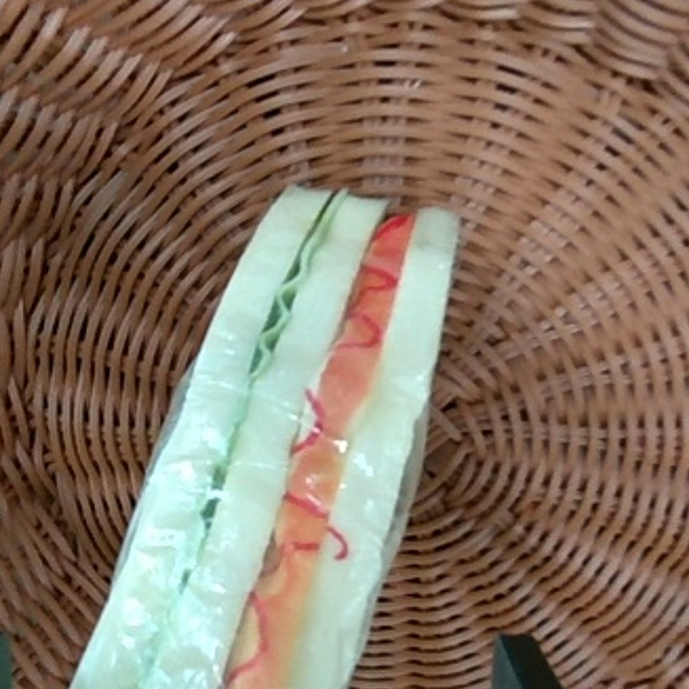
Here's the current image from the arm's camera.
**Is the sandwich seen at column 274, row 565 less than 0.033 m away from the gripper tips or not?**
yes

